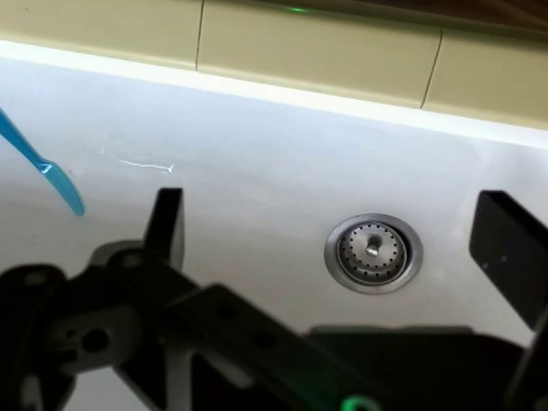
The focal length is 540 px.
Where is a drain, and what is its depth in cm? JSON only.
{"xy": [371, 245], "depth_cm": 62.9}
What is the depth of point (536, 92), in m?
0.341
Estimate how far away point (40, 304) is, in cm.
10.0
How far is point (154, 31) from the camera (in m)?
0.363
